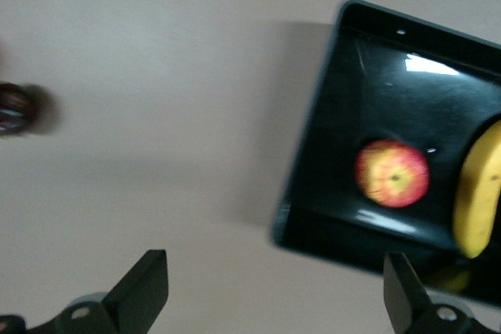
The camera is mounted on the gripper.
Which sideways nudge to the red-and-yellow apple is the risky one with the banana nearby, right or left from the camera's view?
right
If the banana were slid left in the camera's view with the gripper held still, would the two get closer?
yes
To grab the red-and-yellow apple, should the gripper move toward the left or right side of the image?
right
